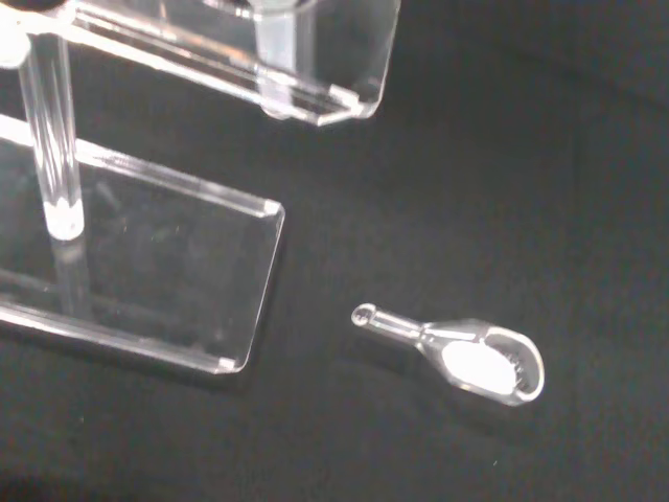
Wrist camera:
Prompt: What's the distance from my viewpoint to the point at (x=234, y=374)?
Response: 12.0 inches

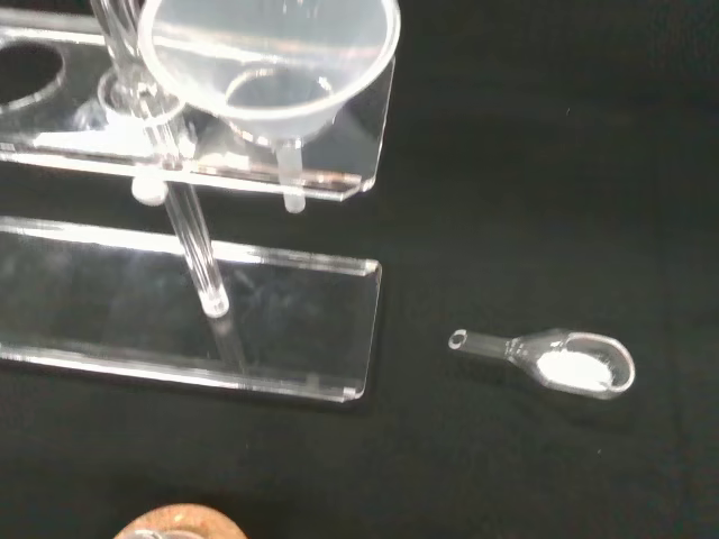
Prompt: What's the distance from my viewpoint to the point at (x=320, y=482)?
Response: 14.8 inches

